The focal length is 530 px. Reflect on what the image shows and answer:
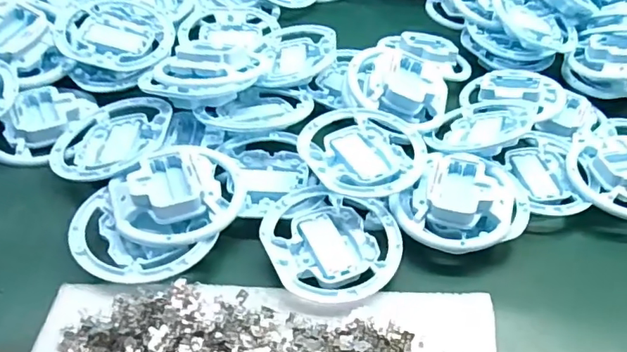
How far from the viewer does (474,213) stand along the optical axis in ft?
1.317

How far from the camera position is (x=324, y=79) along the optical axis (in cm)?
56.6

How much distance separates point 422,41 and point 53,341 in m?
0.454

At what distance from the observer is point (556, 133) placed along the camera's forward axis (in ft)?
1.714

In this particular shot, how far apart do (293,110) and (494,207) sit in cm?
20.8

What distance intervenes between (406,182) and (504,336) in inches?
5.56

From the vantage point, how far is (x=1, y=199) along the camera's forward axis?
18.22 inches

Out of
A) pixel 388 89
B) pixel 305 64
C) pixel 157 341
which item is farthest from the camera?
pixel 305 64

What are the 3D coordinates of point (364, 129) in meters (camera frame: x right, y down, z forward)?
(0.047, -0.040, 0.477)

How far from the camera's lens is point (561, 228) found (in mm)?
451

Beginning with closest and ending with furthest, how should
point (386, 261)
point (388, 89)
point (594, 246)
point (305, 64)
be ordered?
1. point (386, 261)
2. point (594, 246)
3. point (388, 89)
4. point (305, 64)

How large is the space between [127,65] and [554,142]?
0.423 metres

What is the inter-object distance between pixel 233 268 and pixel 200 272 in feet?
0.087

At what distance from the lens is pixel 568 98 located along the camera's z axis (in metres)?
0.545

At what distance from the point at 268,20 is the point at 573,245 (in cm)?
42.6

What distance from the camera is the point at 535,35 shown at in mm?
571

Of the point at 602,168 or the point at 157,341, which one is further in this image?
the point at 602,168

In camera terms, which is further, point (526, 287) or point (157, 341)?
point (526, 287)

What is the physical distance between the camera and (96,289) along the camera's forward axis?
38.0cm

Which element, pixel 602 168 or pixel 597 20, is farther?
pixel 597 20

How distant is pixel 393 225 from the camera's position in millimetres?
415

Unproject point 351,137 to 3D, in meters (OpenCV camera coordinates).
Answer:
(0.035, -0.033, 0.471)

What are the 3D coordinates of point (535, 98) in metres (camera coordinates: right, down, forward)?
(0.224, -0.077, 0.524)
